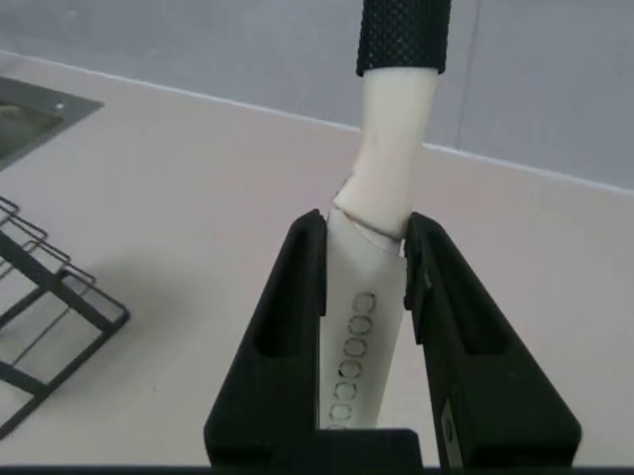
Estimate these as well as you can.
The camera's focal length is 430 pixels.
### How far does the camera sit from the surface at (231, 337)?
403 millimeters

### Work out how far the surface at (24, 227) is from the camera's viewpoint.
551 millimeters

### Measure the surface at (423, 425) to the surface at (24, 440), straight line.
331 millimeters

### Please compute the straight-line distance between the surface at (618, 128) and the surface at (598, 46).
93 millimeters

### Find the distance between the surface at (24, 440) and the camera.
370 millimeters

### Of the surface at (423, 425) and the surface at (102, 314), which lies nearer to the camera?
the surface at (423, 425)

